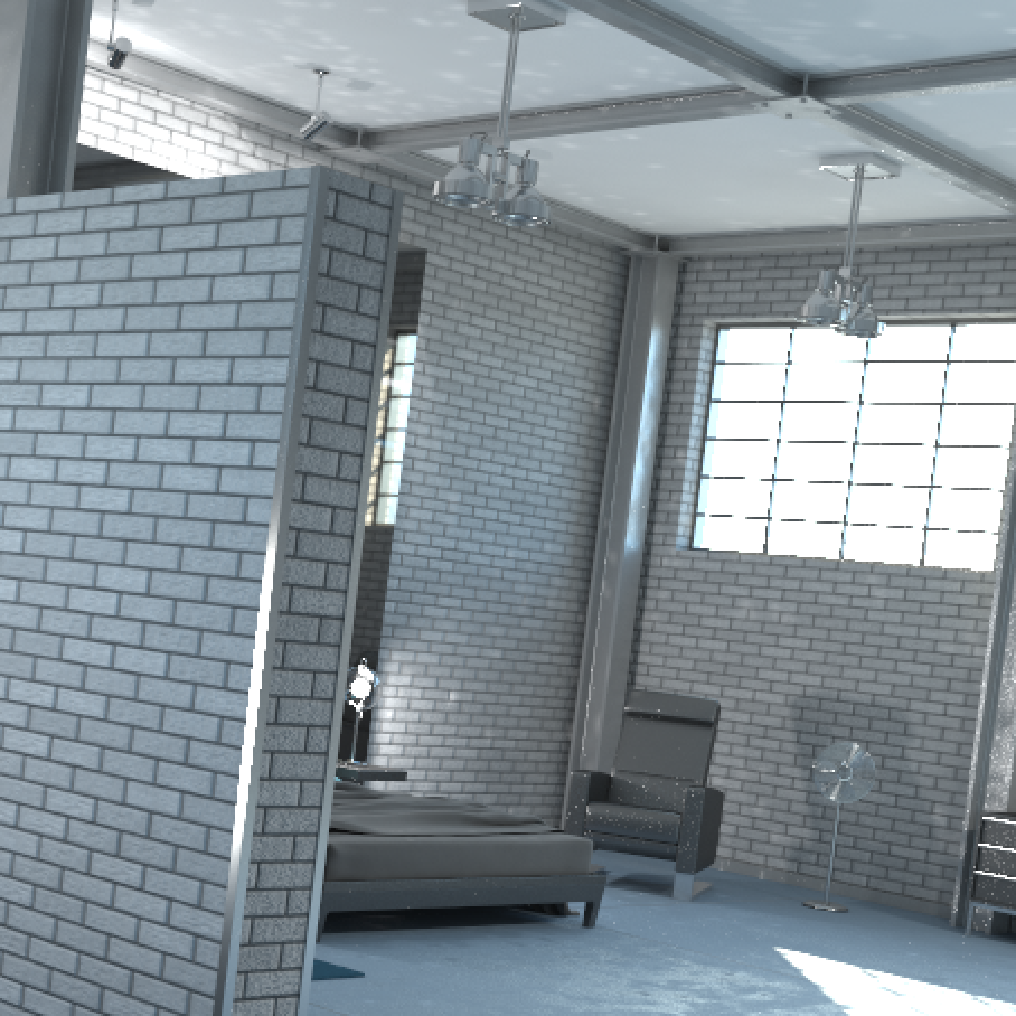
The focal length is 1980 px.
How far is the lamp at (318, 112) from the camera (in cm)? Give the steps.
Edges: (326, 68), (308, 142)
True size ≈ 38.1 cm
Size in the image = sqrt((326 - 308)^2 + (142 - 68)^2) = 76 px
Distance = focal length * true size / size in the image = 1980 * 38.1 / 76 = 992.6 cm
